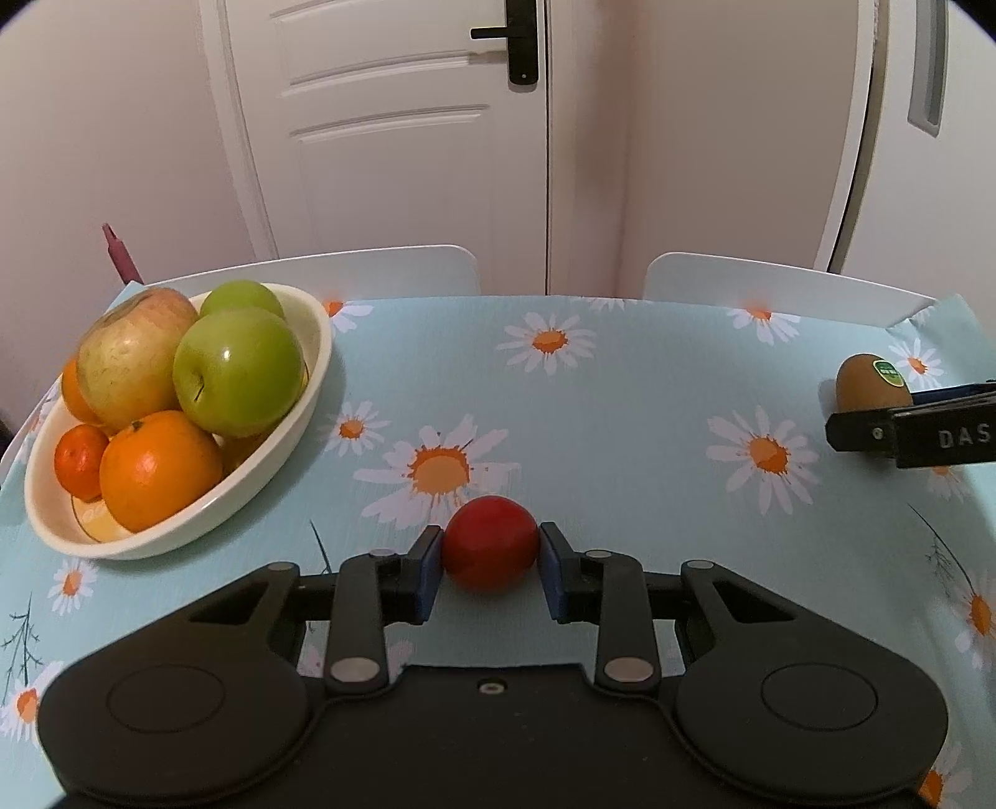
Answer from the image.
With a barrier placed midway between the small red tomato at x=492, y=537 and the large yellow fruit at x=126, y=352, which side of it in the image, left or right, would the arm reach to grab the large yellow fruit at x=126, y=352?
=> Left.
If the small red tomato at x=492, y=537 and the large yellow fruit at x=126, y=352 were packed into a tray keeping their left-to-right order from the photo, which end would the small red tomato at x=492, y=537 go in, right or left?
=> Right.
